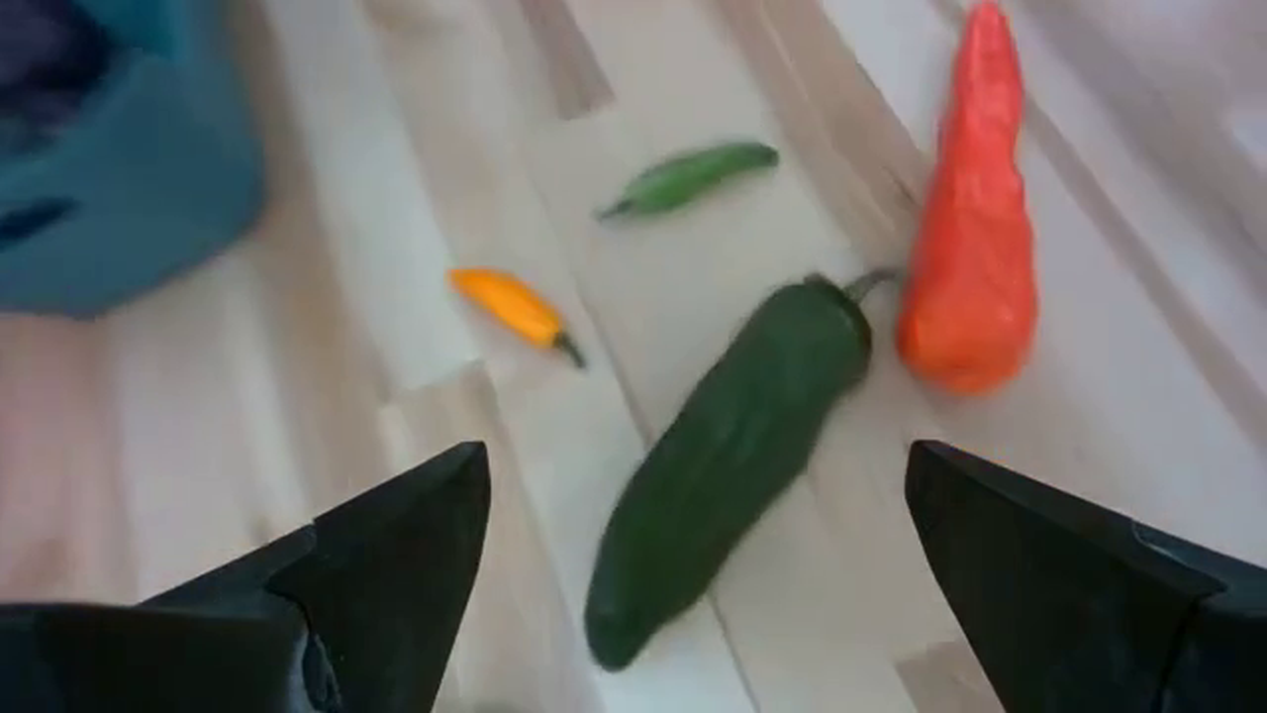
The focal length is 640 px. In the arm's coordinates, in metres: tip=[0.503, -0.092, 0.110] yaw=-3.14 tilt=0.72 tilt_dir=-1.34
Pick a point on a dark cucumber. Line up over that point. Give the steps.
Dark cucumber: pixel (723, 466)
Spot straight below the gripper: (730, 523)
Error right in the image ≈ -0.001 m
Error up in the image ≈ 0.015 m
Image right, in the arm's axes = (cos(yaw), sin(yaw)) = (cos(-3.14), sin(-3.14)) = (-1.000, -0.002)
Image up, in the arm's axes = (-sin(yaw), cos(yaw)) = (0.002, -1.000)
Move = error right × image right + error up × image up = -0.001 × (-1.000, -0.002) + 0.015 × (0.002, -1.000) = (0.001, -0.015) m
Goal = tip + move = (0.503, -0.092) + (0.001, -0.015) = (0.504, -0.107) m
Distance to move = √(0.001² + (-0.015)²) = 0.015 m
Lined up already (within 0.02 m)? 0.015 < 0.02, so yes
